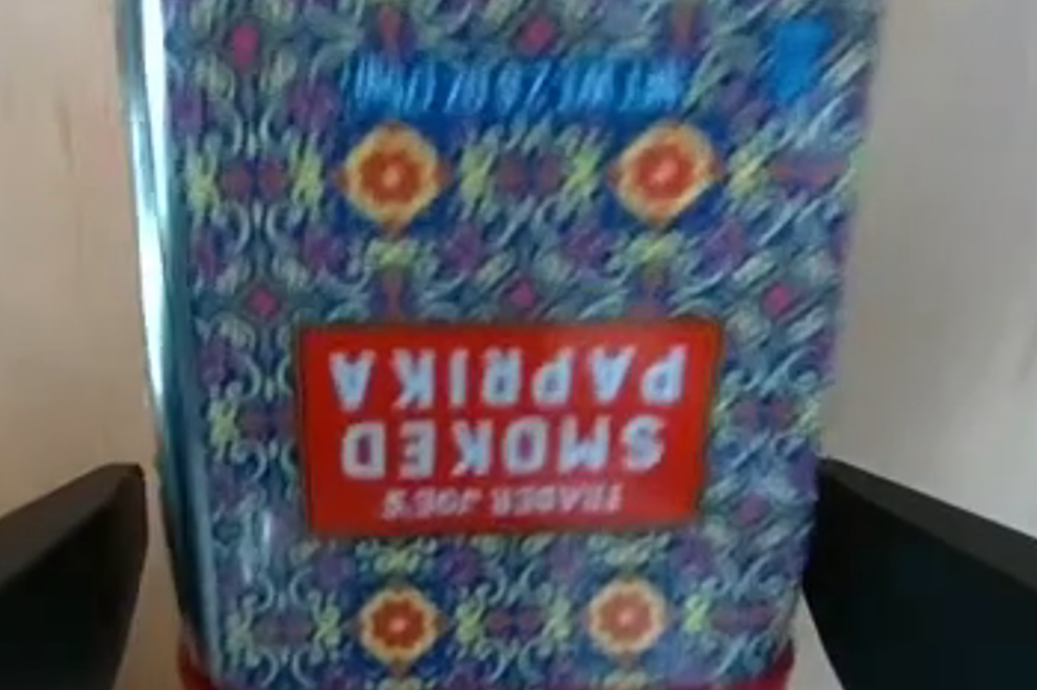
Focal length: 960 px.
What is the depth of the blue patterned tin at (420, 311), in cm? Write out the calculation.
Real size: about 5.8 cm
Endpoints: (145, 319), (841, 299)
Size in pixels = sqrt((841 - 145)^2 + (319 - 299)^2) = 696 px
Depth = focal length * real size / size in pixels = 960 * 5.8 / 696 = 8.0 cm
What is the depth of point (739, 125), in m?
0.074
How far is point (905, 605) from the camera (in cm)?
8.6
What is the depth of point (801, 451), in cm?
8.3
